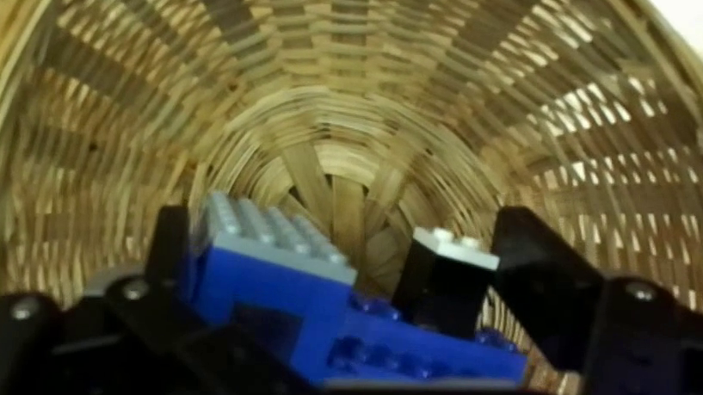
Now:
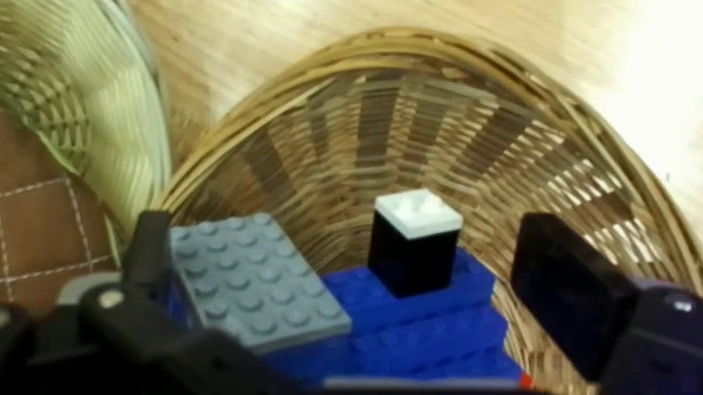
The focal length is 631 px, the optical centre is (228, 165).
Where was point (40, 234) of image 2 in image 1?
out of view
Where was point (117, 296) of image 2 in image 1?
on the gripper
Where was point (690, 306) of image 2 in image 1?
on the gripper
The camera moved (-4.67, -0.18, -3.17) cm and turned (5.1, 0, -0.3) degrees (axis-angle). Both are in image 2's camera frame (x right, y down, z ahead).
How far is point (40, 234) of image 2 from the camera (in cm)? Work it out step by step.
In image 1: out of view, so can't triangulate
Depth by eye ≈ 17.6 cm
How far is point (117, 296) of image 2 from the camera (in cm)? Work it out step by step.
In image 1: it moves with the camera, so can't triangulate
Depth by eye ≈ 11.3 cm
